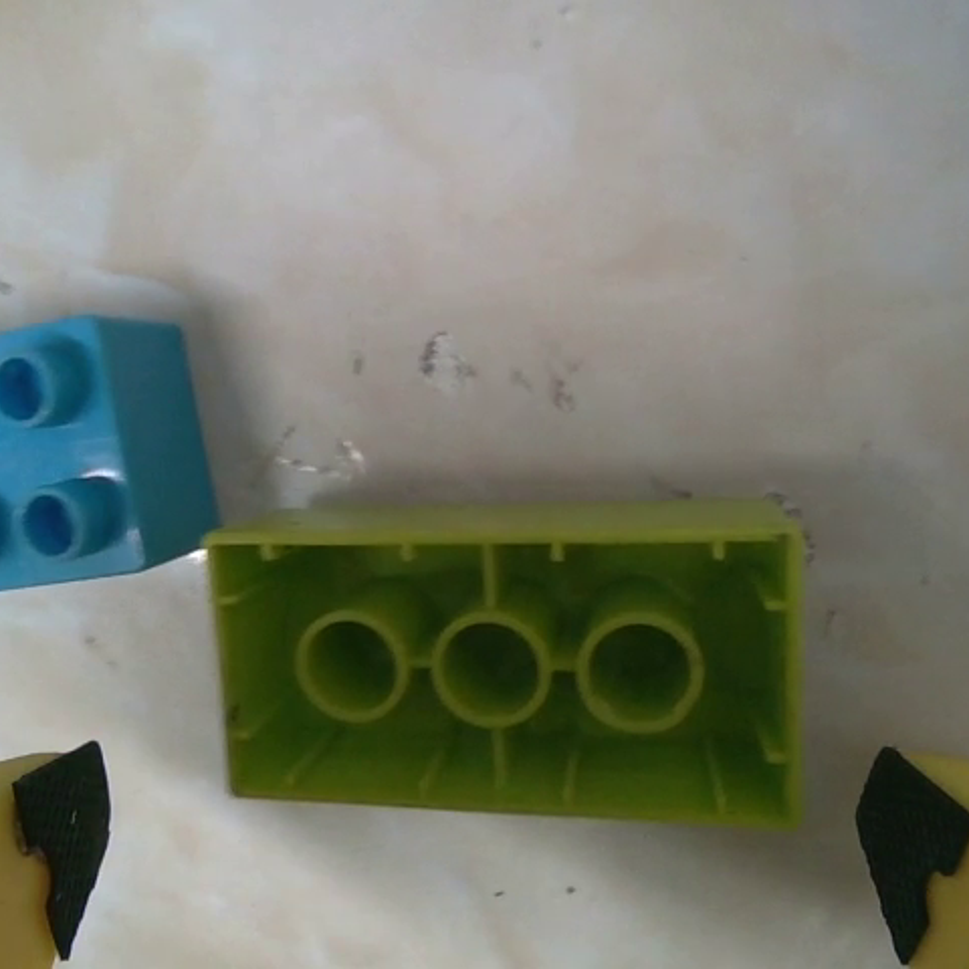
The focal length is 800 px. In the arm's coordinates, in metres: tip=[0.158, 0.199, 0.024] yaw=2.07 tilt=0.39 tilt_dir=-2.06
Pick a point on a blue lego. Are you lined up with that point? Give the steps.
Blue lego: pixel (11, 455)
Going straight down, the gripper lands at: (480, 793)
Offset right in the image ≈ -0.060 m
Offset up in the image ≈ 0.040 m
Image right, in the arm's axes = (cos(yaw), sin(yaw)) = (cos(2.07), sin(2.07)) = (-0.479, 0.878)
Image up, in the arm's axes = (-sin(yaw), cos(yaw)) = (-0.878, -0.479)
Move = offset right · image right + offset up · image up = -0.060 · (-0.479, 0.878) + 0.040 · (-0.878, -0.479) = (-0.006, -0.072) m
Goal = tip + move = (0.158, 0.199) + (-0.006, -0.072) = (0.152, 0.127) m
Length of the move = √((-0.006)² + (-0.072)²) = 0.072 m
Lined up (within 0.02 m)? 0.072 ≥ 0.02, so no
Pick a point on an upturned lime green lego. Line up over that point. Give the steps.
Upturned lime green lego: pixel (505, 667)
Going straight down, the gripper lands at: (480, 793)
Offset right in the image ≈ 0.002 m
Offset up in the image ≈ 0.014 m
Image right, in the arm's axes = (cos(yaw), sin(yaw)) = (cos(2.07), sin(2.07)) = (-0.479, 0.878)
Image up, in the arm's axes = (-sin(yaw), cos(yaw)) = (-0.878, -0.479)
Move = offset right · image right + offset up · image up = 0.002 · (-0.479, 0.878) + 0.014 · (-0.878, -0.479) = (-0.013, -0.005) m
Goal = tip + move = (0.158, 0.199) + (-0.013, -0.005) = (0.145, 0.194) m
Length of the move = √((-0.013)² + (-0.005)²) = 0.014 m
Lined up to begin with (within 0.02 m)? 0.014 < 0.02, so yes
